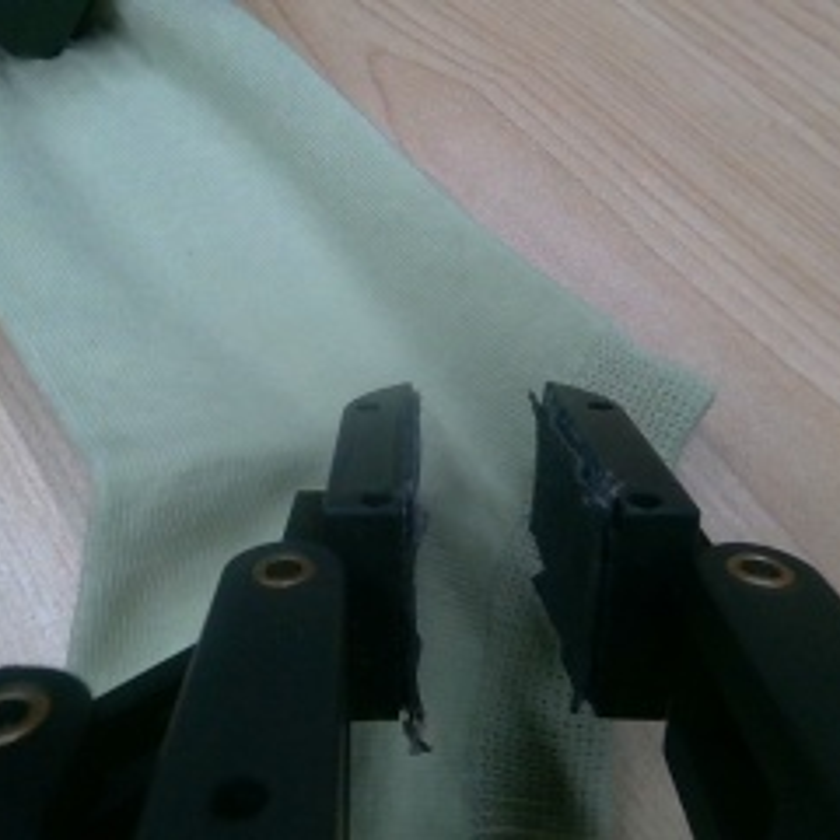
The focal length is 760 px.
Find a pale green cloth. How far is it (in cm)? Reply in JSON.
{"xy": [218, 257], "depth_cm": 12.1}
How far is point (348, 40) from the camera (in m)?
0.161
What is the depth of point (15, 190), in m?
0.127
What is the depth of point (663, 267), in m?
0.133
